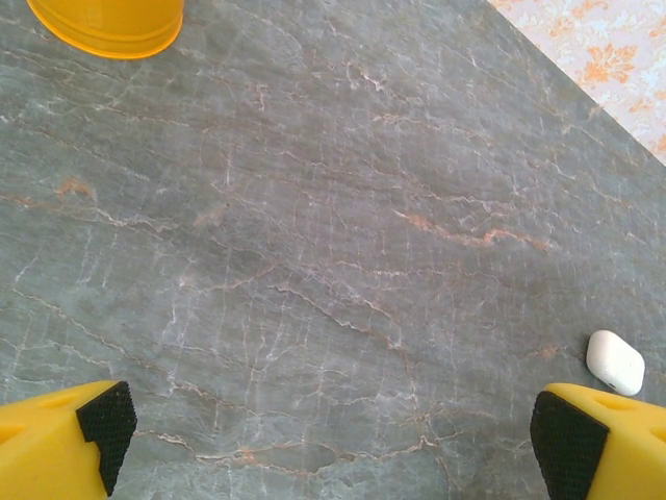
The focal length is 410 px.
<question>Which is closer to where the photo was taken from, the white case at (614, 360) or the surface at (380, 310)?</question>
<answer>The surface at (380, 310) is the nearer one.</answer>
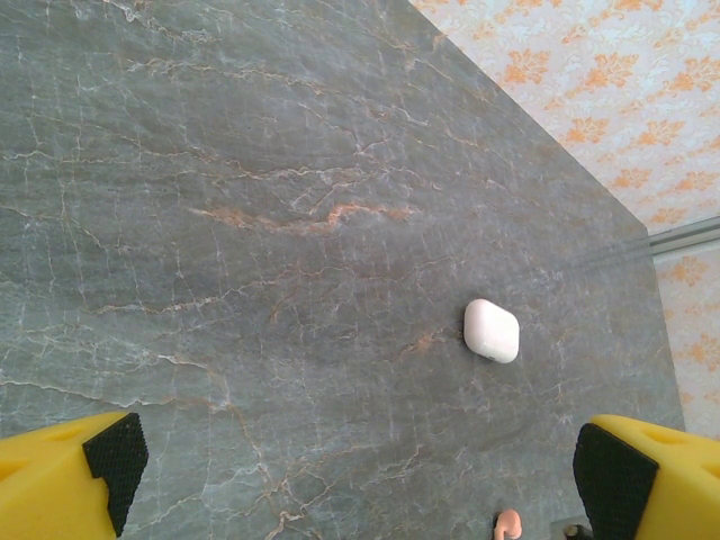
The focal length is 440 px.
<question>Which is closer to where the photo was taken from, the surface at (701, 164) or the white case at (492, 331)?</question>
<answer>The white case at (492, 331) is the nearer one.</answer>
